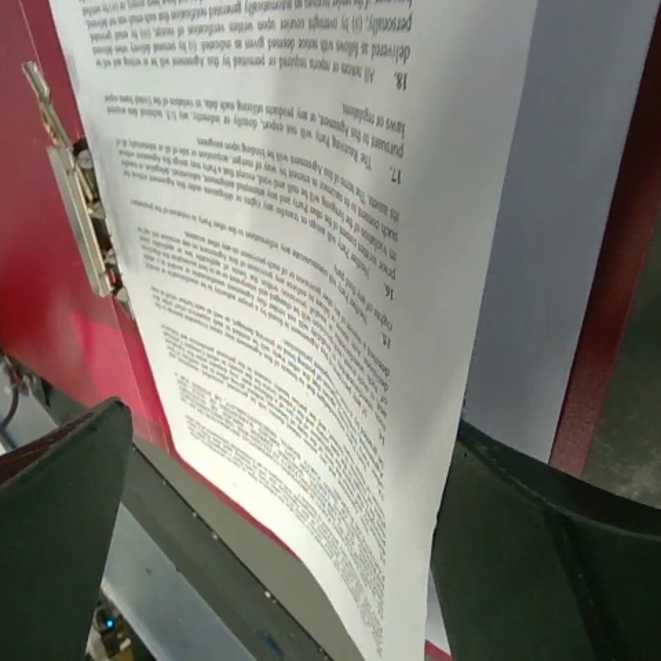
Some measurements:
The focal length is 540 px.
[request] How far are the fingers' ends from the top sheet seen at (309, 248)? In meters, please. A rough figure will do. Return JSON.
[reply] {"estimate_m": 0.05}
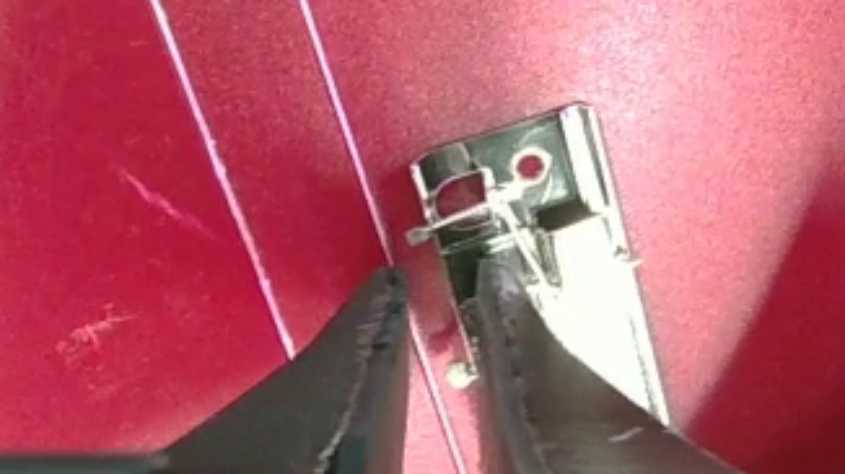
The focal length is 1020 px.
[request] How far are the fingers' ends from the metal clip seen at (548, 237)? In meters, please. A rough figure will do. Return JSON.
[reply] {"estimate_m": 0.02}
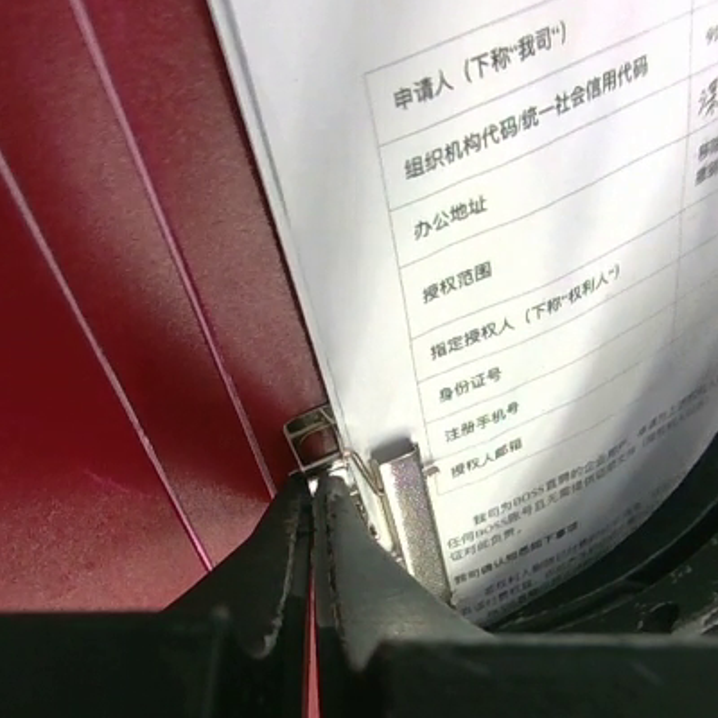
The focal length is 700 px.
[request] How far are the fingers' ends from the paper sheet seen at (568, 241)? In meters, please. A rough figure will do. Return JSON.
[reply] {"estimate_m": 0.07}
